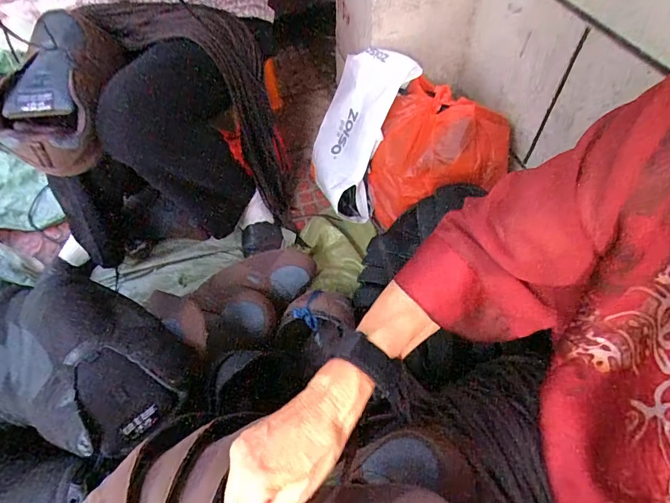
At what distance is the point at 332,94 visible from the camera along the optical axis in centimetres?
122.8

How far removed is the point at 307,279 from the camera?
0.77 m

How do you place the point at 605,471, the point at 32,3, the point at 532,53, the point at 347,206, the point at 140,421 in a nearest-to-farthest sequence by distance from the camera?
the point at 605,471 < the point at 140,421 < the point at 532,53 < the point at 347,206 < the point at 32,3

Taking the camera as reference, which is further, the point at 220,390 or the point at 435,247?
the point at 220,390

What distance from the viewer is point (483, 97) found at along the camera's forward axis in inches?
37.74

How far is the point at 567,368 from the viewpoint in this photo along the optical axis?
0.33 m

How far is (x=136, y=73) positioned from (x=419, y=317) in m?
0.62

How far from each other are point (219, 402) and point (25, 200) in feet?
2.79

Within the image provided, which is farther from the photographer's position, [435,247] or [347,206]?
[347,206]

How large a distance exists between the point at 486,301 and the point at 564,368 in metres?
0.08

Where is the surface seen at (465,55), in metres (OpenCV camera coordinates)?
(0.300, -0.450, 0.938)

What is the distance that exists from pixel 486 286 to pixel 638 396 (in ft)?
0.40

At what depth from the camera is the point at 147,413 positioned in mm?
475

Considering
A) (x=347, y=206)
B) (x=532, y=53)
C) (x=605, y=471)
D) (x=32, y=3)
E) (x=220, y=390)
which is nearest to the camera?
(x=605, y=471)

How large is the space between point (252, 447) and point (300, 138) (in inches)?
36.54

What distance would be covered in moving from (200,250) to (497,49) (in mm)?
789

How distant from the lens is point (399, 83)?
2.587 feet

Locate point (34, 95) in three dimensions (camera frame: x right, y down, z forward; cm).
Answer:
(-37.4, -19.4, 50.7)

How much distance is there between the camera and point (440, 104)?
79.4cm

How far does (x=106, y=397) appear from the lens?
46.1 cm

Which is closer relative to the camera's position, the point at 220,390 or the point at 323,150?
the point at 220,390

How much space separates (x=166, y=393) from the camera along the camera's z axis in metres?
0.49

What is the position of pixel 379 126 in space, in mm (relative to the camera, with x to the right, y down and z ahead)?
(91, -255, 831)
